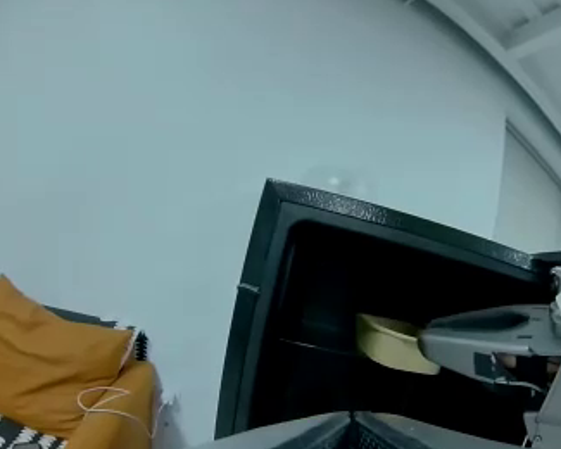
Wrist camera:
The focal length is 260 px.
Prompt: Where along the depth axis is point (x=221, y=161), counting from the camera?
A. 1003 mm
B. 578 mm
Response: A

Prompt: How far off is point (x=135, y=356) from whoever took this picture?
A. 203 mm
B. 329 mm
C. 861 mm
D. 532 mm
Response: C

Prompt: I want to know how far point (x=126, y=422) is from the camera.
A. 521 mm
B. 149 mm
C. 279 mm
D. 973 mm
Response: A

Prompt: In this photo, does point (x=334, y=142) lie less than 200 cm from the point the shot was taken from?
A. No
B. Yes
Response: B

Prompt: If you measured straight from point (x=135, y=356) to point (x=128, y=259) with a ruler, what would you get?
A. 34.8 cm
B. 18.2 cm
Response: A

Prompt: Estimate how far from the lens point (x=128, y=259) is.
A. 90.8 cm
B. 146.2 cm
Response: A

